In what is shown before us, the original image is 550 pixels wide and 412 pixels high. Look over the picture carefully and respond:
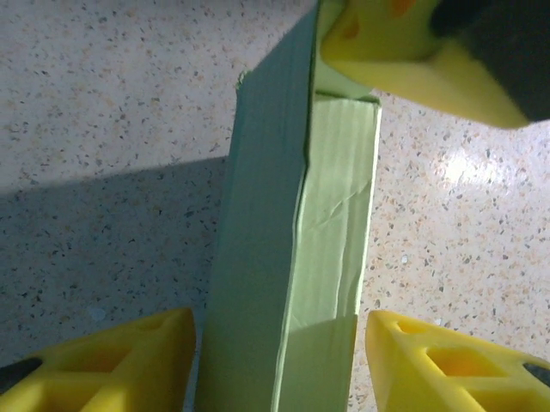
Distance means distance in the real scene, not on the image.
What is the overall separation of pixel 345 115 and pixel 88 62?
17.0cm

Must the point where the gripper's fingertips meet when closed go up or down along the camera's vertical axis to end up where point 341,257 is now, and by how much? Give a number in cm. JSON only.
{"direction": "up", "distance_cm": 2.0}

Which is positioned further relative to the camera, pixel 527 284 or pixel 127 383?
pixel 527 284

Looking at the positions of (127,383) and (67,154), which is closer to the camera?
(127,383)

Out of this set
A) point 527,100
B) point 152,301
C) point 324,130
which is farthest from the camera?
point 152,301

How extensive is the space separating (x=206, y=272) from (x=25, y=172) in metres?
0.114

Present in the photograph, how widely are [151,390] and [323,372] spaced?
0.043 m

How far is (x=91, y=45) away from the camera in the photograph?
0.191 metres

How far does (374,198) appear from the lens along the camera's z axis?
197 mm

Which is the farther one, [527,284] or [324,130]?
[527,284]

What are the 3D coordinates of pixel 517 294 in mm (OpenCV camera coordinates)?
(147, 54, 200)

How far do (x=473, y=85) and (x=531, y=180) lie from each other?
0.207m

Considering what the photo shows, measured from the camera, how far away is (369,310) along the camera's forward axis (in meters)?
0.192

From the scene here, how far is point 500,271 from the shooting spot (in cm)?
20.0

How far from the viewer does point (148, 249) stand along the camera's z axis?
0.185 m

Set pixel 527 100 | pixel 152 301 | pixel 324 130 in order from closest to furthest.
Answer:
pixel 527 100 → pixel 324 130 → pixel 152 301

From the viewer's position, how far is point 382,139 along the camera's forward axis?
0.201 metres

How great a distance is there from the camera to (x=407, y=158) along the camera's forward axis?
0.201m

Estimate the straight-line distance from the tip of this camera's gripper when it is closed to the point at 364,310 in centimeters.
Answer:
11.4

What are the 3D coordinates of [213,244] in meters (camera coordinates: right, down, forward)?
(-0.034, 0.022, 0.188)

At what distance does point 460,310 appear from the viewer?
19.6 centimetres

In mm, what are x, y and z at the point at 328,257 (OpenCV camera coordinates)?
(14, 14, 88)

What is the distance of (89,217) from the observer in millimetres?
183

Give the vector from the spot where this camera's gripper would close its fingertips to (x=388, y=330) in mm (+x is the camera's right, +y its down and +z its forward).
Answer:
(24, -6, -18)

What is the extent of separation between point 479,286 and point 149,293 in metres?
0.192

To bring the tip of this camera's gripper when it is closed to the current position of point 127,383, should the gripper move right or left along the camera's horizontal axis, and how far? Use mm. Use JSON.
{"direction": "left", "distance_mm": 27}

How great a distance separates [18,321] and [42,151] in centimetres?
9.2
